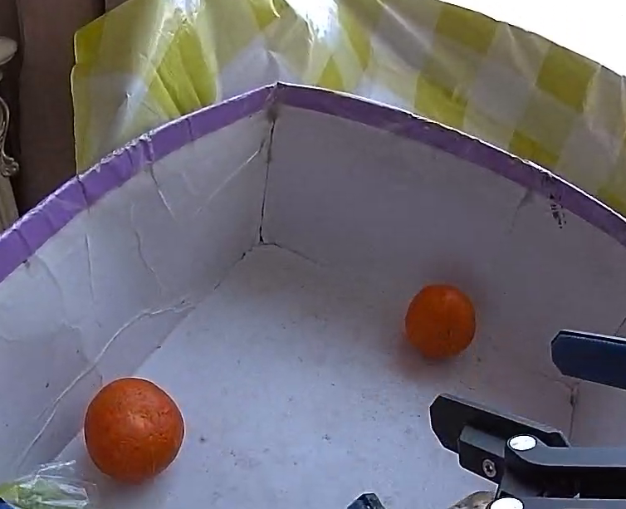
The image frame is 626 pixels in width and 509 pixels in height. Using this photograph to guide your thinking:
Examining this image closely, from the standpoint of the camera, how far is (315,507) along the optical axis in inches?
8.36

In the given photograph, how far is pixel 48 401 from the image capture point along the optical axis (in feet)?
0.637

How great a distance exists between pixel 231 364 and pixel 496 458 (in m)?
0.174

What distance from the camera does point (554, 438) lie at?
0.119 metres

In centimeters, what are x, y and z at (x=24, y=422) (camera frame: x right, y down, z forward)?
(-11.9, 6.7, 17.9)

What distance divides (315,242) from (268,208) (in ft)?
0.123

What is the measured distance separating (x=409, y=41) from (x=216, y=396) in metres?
0.411

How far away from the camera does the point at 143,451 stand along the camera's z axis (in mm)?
188

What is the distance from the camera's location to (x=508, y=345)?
31.3 centimetres

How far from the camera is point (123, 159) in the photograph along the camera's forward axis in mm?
205

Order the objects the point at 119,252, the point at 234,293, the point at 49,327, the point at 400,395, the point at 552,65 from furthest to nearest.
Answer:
the point at 552,65 > the point at 234,293 > the point at 400,395 > the point at 119,252 > the point at 49,327

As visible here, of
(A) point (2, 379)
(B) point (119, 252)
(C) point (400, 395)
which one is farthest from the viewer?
(C) point (400, 395)

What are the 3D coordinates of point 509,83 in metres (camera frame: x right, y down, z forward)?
(0.211, -0.185, 0.491)

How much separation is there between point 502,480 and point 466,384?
18.0 centimetres

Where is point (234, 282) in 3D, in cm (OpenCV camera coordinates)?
(-4.9, 1.8, 31.9)

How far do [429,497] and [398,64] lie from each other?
406 millimetres

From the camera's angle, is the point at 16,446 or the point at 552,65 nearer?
the point at 16,446

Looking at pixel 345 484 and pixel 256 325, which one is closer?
pixel 345 484

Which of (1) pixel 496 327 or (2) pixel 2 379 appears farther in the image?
(1) pixel 496 327

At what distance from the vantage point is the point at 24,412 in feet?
0.585

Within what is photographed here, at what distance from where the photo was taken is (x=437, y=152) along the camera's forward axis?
0.286 m

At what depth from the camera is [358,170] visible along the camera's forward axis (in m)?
0.305

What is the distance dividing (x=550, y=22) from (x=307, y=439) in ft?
1.750
